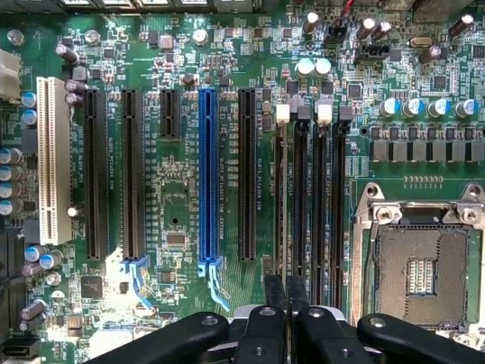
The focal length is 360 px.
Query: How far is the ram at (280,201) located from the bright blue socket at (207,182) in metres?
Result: Roughly 0.040 meters.
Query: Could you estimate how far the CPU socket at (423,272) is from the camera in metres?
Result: Roughly 0.188 meters.
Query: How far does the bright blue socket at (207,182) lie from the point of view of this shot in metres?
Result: Roughly 0.189 meters.
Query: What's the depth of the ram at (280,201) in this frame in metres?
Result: Roughly 0.190 meters.
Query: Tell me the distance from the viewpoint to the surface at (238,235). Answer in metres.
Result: Roughly 0.193 meters.
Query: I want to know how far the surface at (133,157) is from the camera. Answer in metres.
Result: Roughly 0.188 meters.
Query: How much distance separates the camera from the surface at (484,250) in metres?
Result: Roughly 0.187 meters.
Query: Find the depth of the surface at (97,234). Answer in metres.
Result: Roughly 0.187 meters.
